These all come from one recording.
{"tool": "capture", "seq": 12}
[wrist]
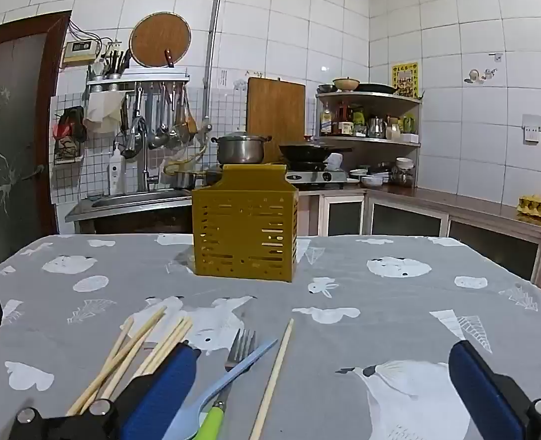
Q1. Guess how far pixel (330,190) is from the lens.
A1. 1.58 m

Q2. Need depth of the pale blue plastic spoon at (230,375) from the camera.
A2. 0.23 m

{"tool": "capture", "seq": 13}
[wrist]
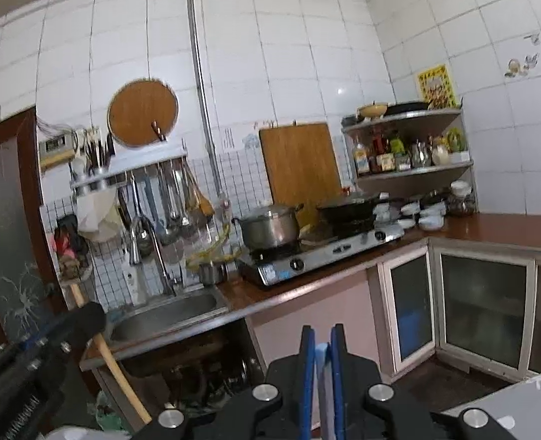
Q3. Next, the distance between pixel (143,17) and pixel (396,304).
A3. 2.03 m

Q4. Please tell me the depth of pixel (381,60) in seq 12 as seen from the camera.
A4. 2.13 m

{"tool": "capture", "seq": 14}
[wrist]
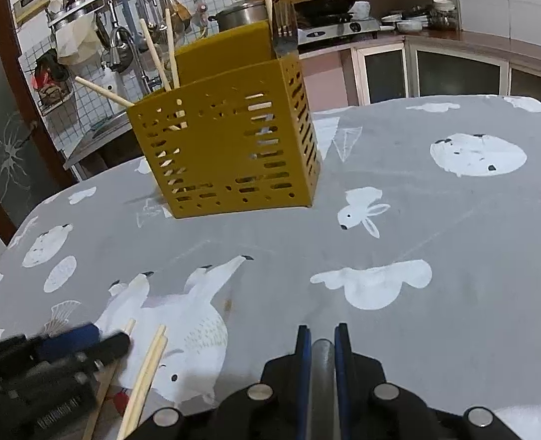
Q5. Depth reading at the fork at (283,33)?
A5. 0.24 m

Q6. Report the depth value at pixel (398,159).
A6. 0.28 m

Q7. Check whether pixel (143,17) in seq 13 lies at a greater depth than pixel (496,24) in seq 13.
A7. yep

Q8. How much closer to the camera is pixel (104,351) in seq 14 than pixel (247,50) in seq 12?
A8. 1.61 m

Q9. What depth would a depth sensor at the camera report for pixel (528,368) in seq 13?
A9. 0.84 m

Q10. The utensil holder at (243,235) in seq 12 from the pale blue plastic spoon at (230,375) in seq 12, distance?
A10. 0.23 m

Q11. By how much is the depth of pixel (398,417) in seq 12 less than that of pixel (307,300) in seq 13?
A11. 0.95 m

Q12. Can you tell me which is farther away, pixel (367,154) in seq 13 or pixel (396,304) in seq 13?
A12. pixel (367,154) in seq 13

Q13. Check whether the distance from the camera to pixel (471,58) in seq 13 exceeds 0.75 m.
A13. yep

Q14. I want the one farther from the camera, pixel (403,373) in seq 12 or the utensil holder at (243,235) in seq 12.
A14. the utensil holder at (243,235) in seq 12

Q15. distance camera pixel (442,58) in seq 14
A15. 1.06 m

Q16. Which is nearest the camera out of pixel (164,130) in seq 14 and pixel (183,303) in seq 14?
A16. pixel (183,303) in seq 14

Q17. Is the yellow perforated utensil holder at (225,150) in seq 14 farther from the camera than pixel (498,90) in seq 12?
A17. nope

